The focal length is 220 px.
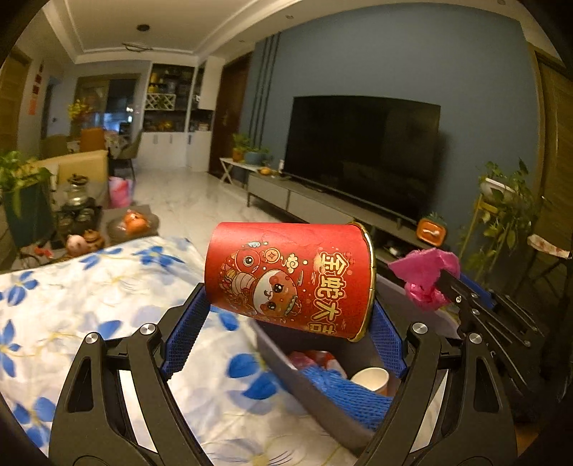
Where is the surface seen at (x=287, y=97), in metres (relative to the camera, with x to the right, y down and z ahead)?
(0.029, -1.503, 2.196)

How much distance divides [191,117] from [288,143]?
3033 millimetres

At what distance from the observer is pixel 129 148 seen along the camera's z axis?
2544 mm

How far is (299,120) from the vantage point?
1.936 meters

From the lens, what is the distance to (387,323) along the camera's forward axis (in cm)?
7.0

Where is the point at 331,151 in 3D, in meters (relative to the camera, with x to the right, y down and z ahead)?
(0.398, -0.648, 1.733)

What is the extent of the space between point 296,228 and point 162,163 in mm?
4821

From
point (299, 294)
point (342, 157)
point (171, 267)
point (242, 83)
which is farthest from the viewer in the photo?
point (242, 83)

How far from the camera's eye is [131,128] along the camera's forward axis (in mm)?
3299

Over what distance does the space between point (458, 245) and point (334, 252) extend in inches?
61.92

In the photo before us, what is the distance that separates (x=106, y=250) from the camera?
314 mm

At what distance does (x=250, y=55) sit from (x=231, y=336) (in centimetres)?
386.4

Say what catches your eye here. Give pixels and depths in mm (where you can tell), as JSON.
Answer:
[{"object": "grey bin", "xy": [315, 398], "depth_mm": 151}, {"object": "small white cup", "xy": [371, 378]}, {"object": "floral cloth", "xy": [107, 298], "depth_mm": 202}, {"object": "red paper cup", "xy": [290, 278], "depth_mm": 89}]

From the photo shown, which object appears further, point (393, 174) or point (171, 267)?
point (393, 174)

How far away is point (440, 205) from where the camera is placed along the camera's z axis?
1.225 meters

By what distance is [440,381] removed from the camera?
0.061 m

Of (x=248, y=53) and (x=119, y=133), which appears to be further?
(x=119, y=133)

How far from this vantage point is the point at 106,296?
204 millimetres
